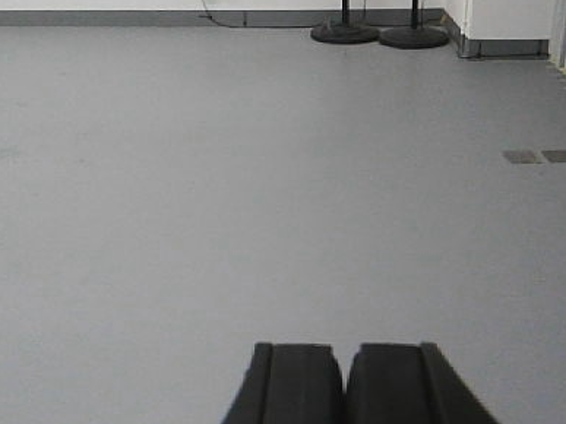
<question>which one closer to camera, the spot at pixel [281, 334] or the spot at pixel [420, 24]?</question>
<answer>Measured from the camera, the closer of the spot at pixel [281, 334] and the spot at pixel [420, 24] is the spot at pixel [281, 334].</answer>
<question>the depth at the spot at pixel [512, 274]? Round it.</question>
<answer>The distance from the camera to the spot at pixel [512, 274] is 1.8 m.</answer>
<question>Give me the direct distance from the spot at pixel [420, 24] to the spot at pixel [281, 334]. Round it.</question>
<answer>As the crow flies, the spot at pixel [420, 24] to the spot at pixel [281, 334] is 3.0 m.</answer>
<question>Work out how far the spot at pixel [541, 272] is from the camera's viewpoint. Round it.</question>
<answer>Along the camera's viewing axis, the spot at pixel [541, 272] is 1.8 m out.</answer>
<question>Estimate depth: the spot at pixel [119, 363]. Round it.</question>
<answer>Seen from the camera, the spot at pixel [119, 363] lies at a depth of 1.6 m.</answer>
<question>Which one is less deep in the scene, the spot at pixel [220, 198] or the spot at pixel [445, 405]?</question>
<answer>Weighing the spot at pixel [220, 198] against the spot at pixel [445, 405] for camera distance, the nearer is the spot at pixel [445, 405].</answer>
